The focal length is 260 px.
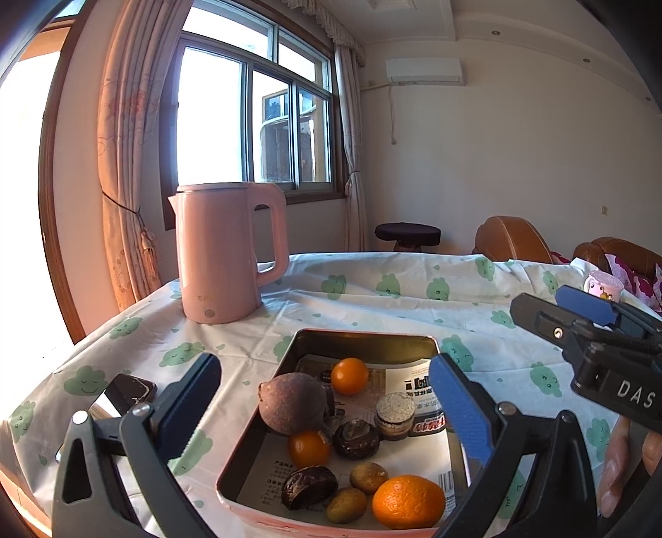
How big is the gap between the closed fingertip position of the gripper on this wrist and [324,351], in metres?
0.157

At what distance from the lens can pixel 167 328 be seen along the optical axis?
343 mm

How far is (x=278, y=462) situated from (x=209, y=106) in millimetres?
1519

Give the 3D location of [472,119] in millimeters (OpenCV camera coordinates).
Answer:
(1457, -1600, 1770)

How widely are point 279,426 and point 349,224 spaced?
7.757 feet

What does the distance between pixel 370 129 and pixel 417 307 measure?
253.7 cm

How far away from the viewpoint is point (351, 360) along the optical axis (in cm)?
23.7

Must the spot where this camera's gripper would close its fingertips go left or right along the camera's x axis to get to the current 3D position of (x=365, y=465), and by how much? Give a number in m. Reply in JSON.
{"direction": "right", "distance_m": 0.029}

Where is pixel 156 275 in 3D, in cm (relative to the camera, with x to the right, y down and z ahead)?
(-61.1, -2.9, 78.2)

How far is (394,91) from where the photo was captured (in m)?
2.000

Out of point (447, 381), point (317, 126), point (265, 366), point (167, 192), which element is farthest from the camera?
point (317, 126)

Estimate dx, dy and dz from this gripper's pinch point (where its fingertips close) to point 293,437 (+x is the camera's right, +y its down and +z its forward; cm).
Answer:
(-2.1, 7.6, 2.7)

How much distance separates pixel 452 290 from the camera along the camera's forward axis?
41.8 cm

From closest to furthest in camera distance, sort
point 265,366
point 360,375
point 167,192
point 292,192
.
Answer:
point 360,375
point 265,366
point 167,192
point 292,192

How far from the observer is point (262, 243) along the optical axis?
1.492 metres

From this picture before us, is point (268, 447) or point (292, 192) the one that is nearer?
point (268, 447)

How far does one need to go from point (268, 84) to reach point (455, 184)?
189.5 cm

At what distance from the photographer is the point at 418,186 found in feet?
7.509

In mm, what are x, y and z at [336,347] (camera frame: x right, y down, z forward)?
(15, 72, 276)

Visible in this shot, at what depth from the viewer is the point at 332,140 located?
2.114 m

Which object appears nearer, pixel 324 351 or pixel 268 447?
pixel 268 447

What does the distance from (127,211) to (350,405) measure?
0.903m

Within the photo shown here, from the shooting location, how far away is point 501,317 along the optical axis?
351mm

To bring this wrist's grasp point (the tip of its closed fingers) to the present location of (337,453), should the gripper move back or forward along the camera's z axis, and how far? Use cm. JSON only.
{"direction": "forward", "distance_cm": 3.8}

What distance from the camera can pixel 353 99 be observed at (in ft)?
6.353

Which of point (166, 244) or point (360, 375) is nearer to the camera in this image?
point (360, 375)

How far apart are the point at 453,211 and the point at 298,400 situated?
8.410ft
